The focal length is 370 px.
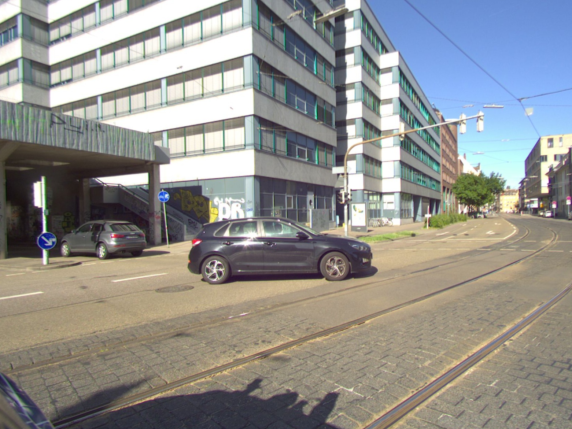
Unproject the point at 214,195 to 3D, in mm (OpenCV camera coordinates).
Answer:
(-4782, -1285, 24857)

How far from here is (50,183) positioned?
28.1 metres

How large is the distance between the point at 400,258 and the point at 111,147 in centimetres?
1444

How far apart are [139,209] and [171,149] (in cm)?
473

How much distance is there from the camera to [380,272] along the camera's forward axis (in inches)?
356

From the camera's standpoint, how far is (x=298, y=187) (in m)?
28.8

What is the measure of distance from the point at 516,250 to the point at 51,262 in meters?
18.6

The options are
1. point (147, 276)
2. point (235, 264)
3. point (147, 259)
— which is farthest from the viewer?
point (147, 259)

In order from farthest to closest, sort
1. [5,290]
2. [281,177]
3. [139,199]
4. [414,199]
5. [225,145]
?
1. [414,199]
2. [139,199]
3. [281,177]
4. [225,145]
5. [5,290]

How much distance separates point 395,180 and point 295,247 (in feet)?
128

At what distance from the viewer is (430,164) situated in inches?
2626

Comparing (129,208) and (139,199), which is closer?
(129,208)

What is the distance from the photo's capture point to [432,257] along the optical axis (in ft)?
39.9

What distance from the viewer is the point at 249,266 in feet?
26.2

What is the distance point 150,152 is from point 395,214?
32.0 meters

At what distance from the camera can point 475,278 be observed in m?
7.81

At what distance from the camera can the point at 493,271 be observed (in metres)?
8.83

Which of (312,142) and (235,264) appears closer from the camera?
(235,264)

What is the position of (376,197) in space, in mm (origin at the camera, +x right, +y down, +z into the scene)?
(10997, -1984, 43771)

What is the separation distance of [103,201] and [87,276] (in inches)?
656

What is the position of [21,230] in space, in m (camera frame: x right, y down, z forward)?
(-21.29, 1.22, 30.45)

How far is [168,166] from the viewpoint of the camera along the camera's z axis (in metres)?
22.5
